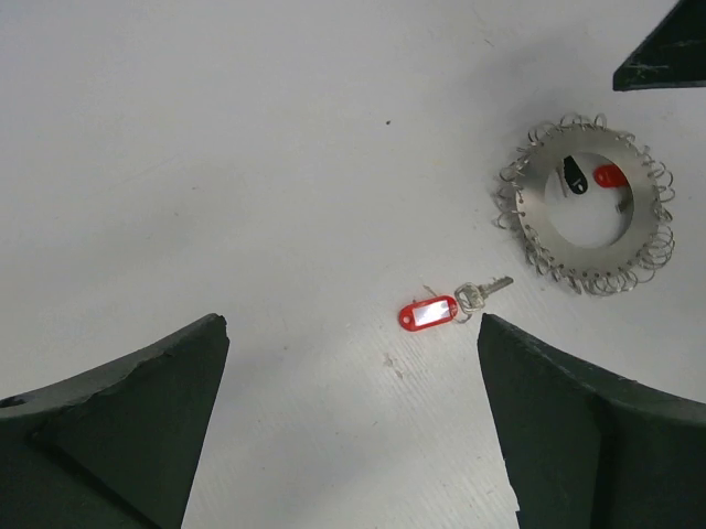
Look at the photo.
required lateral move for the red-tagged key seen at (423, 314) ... Right.
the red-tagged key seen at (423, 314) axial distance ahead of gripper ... 11.5 cm.
